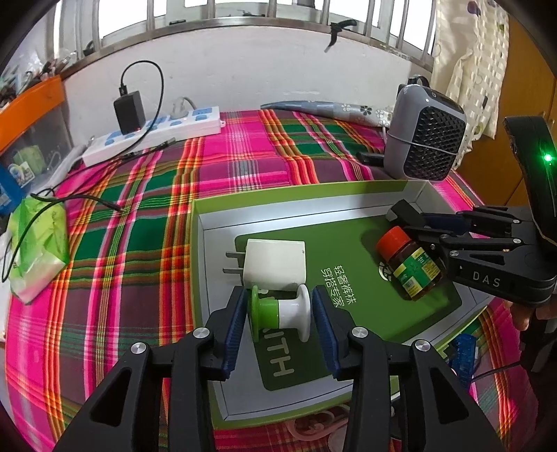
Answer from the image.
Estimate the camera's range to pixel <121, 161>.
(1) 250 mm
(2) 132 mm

1

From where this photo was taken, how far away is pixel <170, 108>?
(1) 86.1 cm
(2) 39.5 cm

2

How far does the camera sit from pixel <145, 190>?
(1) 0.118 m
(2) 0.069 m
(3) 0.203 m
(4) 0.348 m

3

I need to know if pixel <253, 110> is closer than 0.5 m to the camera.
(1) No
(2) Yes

2

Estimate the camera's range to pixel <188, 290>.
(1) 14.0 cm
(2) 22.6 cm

1

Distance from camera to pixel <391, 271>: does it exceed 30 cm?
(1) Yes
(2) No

2

